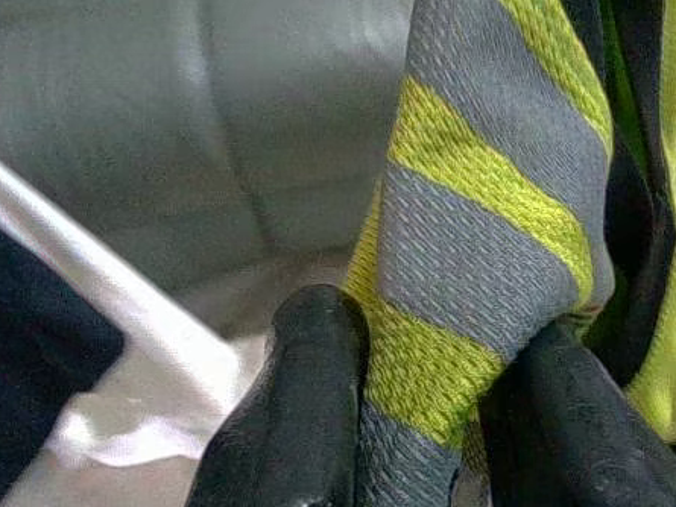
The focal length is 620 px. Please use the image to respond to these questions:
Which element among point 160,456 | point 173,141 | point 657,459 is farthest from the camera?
point 160,456

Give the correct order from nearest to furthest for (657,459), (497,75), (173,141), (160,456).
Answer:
(657,459), (497,75), (173,141), (160,456)

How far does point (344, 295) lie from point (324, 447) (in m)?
0.026

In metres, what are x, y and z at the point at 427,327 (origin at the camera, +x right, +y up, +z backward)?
(0.010, -0.009, -0.071)

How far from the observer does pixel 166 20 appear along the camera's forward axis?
0.673m

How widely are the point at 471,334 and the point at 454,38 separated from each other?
37 millimetres

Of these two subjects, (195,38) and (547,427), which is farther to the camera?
(195,38)

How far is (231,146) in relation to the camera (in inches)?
25.74

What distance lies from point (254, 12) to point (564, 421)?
2.214 ft

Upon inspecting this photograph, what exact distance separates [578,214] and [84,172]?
2.055ft

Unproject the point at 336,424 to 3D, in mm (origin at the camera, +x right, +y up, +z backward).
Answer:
(0, -17, -61)

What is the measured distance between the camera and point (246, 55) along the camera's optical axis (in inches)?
25.09

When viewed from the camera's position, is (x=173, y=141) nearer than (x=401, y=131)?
No

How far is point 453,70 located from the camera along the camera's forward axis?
0.251 ft

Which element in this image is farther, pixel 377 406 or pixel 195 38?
pixel 195 38

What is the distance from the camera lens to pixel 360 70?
2.085ft

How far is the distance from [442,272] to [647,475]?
0.030m

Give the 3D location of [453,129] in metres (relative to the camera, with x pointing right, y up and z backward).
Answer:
(0.014, 0.015, -0.076)

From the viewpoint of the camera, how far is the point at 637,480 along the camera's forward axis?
0.055m

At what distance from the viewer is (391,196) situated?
3.05 inches

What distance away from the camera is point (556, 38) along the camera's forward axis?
0.081m

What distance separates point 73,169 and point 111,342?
0.965ft

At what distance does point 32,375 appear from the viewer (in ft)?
1.255
